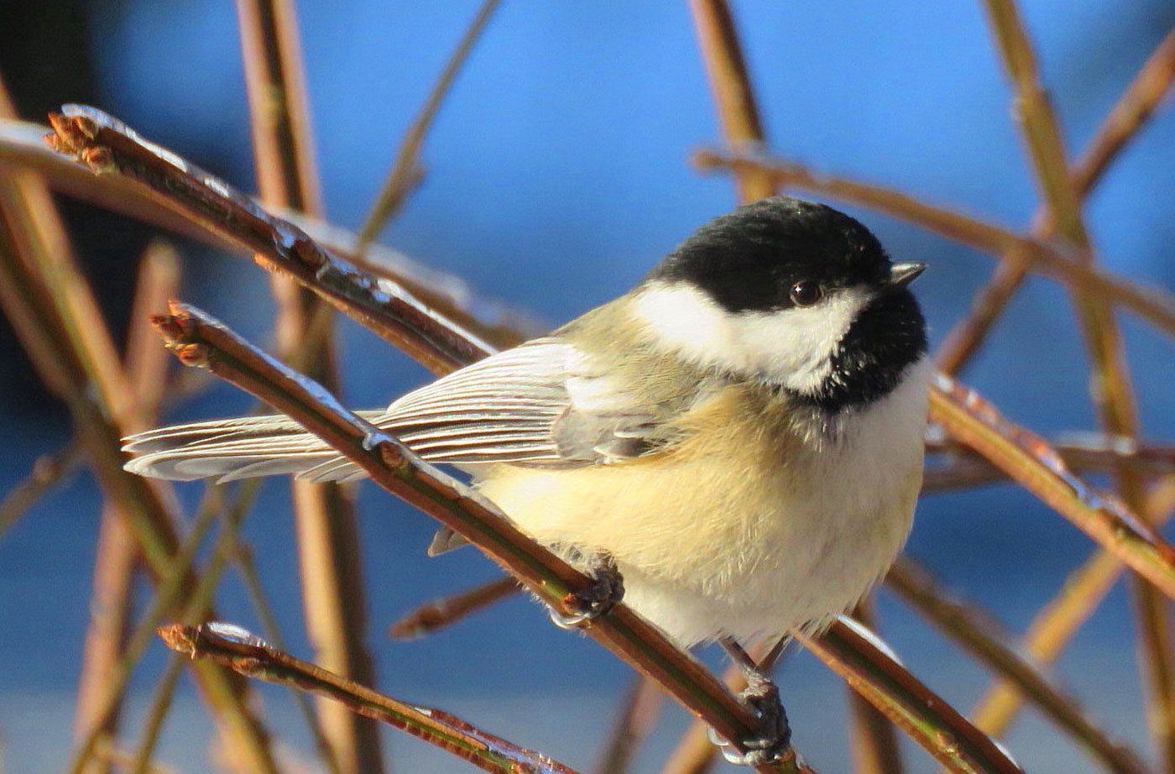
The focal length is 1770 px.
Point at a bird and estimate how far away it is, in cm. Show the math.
Location: (678, 431)
Endpoints: (126, 467), (925, 408)
Span in the image = √((925 - 126)² + (467 - 408)²) = 801 px
Actual span ≈ 11.3 cm
Depth = focal length · actual span / span in the image = 1770 · 11.3 / 801 = 25.0 cm
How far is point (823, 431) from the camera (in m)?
0.245
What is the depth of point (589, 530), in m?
0.244
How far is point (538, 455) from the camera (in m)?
0.256
